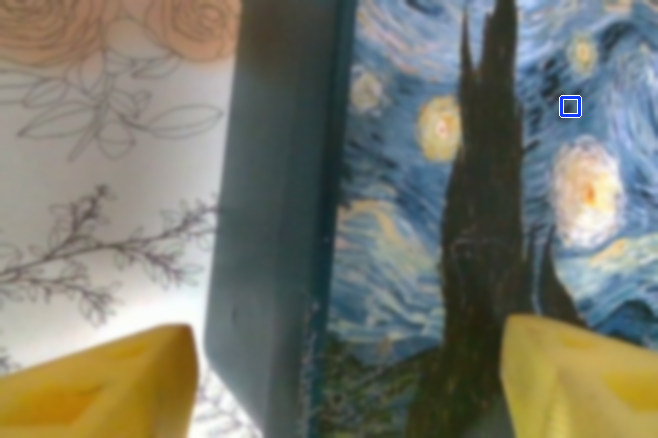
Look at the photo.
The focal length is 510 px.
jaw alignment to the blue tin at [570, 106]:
right 0.05 meters, then up 0.04 meters
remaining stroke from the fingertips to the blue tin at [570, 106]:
0.03 meters
